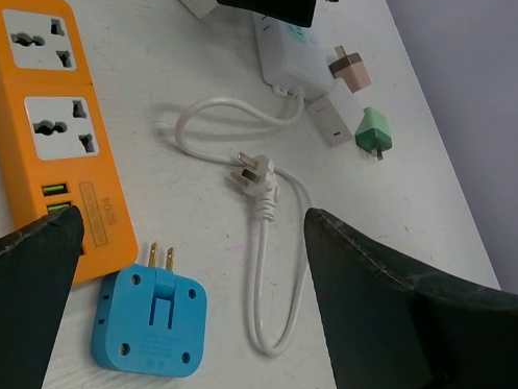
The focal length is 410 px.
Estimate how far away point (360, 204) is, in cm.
45.0
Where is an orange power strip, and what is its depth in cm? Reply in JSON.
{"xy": [52, 125], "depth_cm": 20.8}
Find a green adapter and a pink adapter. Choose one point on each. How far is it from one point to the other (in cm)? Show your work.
Green adapter: pixel (373, 130), depth ≈ 47.8 cm
Pink adapter: pixel (349, 71), depth ≈ 49.3 cm
Gap in the image plane ≈ 7.7 cm
Depth gap = 49.3 - 47.8 = 1.5 cm
Total distance = √(gap in the image plane² + depth gap²) = √(7.7² + 1.5²) = 7.8 cm
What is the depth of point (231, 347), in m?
0.274
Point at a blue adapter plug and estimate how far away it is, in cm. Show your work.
Pixel: (149, 321)
Edge pixels: (144, 373), (156, 268)
Span in the image = √((156 - 144)² + (373 - 268)²) = 106 px
Physical span ≈ 5.5 cm
Depth = focal length · physical span / span in the image = 410 · 5.5 / 106 = 21.3 cm
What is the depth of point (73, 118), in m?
0.216
